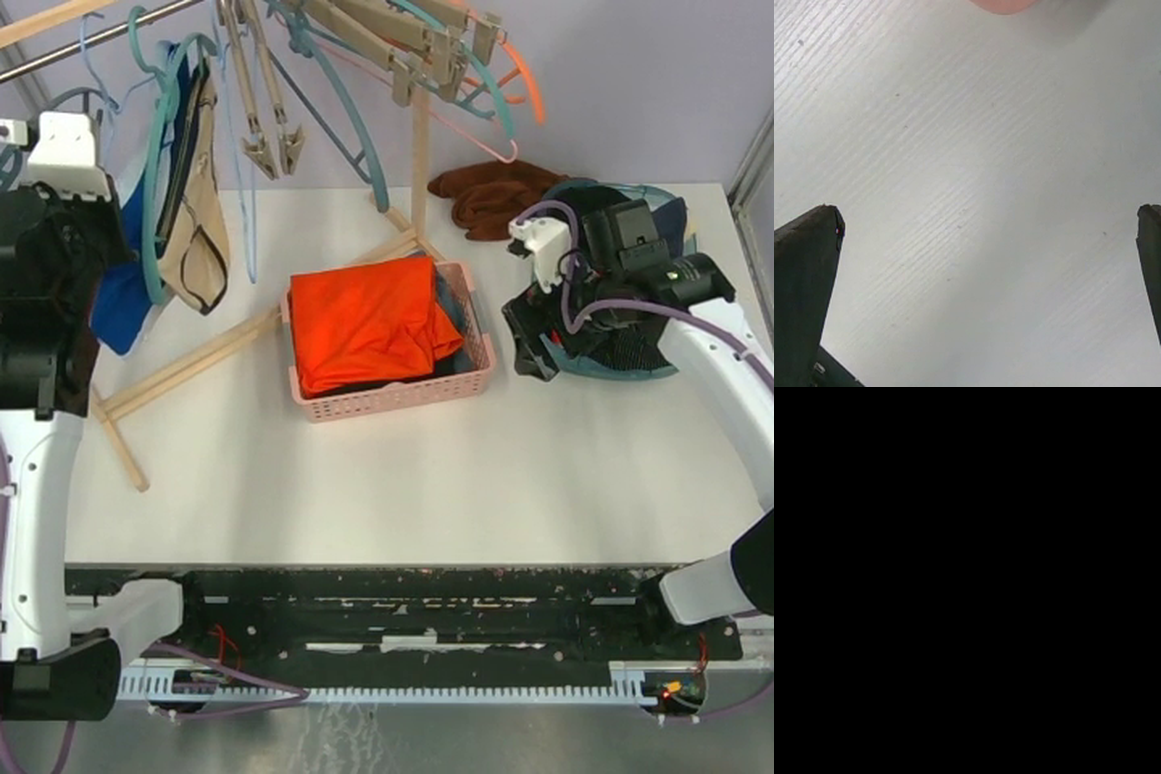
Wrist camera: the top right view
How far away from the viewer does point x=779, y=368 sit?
11.2 centimetres
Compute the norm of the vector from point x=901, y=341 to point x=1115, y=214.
17.5 centimetres
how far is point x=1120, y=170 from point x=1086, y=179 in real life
2.2 centimetres
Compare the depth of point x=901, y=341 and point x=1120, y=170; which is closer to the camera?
Point x=1120, y=170
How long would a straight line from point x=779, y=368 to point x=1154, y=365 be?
32.3 centimetres
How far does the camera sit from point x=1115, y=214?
34.9 centimetres
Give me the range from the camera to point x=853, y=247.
37.8 centimetres
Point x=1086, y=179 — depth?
34.5 centimetres
